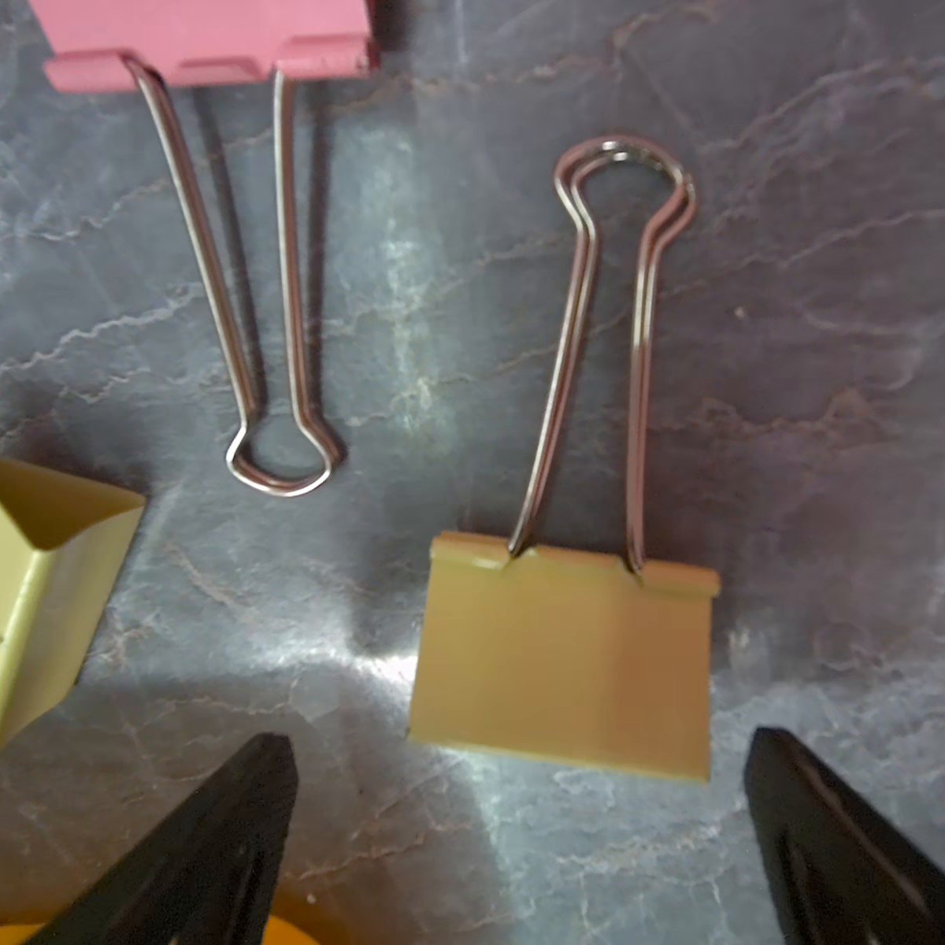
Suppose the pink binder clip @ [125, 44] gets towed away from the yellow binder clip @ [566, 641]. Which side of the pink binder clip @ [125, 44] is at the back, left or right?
Right.
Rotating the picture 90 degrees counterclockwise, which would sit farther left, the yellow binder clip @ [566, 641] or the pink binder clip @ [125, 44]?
The pink binder clip.
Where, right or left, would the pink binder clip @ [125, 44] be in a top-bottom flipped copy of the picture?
Left.
